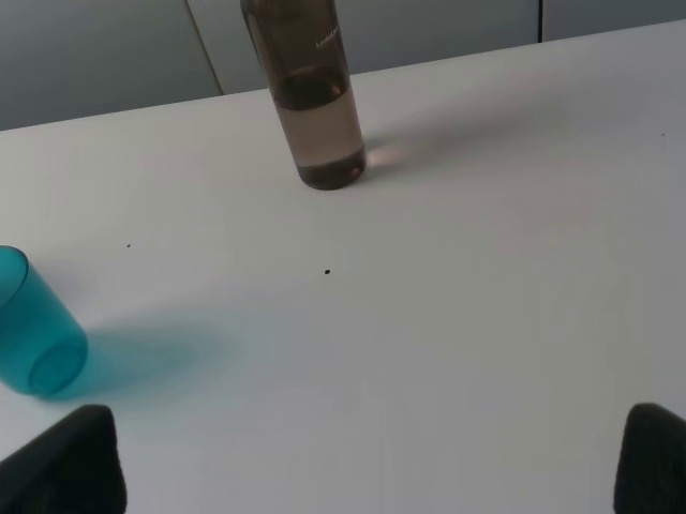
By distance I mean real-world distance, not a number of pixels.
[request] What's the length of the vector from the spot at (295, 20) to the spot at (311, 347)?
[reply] ~0.231 metres
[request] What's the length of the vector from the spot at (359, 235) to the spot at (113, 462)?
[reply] ~0.420 metres
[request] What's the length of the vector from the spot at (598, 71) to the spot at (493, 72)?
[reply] ~0.097 metres
